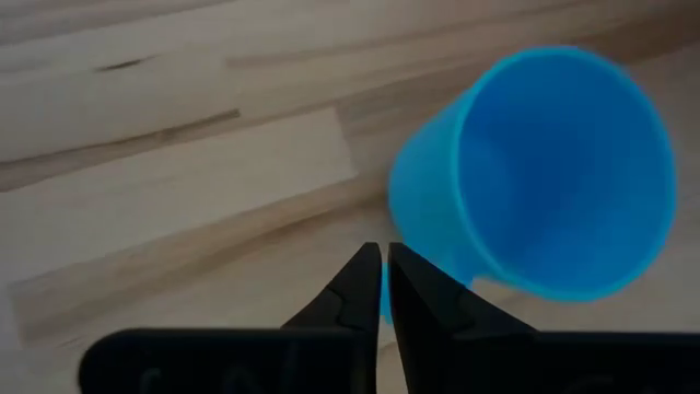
gripper move toward the blue mug (millimeters; count right and down and forward as positive) = +86, -3, +85
